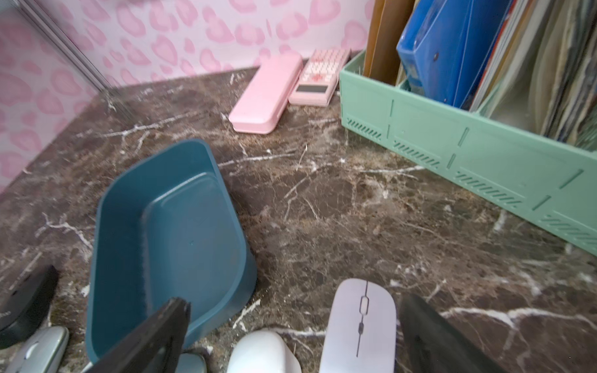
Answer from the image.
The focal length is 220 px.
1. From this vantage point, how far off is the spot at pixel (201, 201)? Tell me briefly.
The spot at pixel (201, 201) sits about 33.9 cm away.
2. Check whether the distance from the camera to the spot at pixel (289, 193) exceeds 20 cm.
Yes.
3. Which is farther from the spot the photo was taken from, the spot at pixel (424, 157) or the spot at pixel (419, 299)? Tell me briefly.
Probably the spot at pixel (424, 157).
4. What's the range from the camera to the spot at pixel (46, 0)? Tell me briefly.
That's 52.6 cm.
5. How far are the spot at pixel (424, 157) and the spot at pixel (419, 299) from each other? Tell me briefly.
Best guess: 23.7 cm.
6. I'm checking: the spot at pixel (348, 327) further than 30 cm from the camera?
No.
